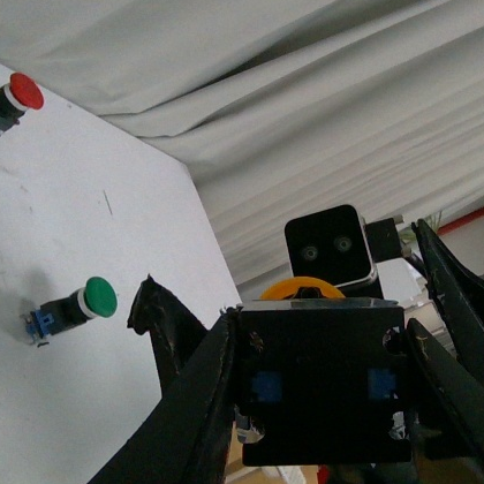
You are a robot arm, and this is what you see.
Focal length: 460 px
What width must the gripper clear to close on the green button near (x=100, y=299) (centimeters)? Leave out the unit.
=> 2.9
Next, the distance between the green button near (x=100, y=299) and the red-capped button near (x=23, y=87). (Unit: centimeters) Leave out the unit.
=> 21.4
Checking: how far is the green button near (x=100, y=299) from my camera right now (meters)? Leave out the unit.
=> 0.406
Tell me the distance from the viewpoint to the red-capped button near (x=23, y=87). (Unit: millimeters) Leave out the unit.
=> 430
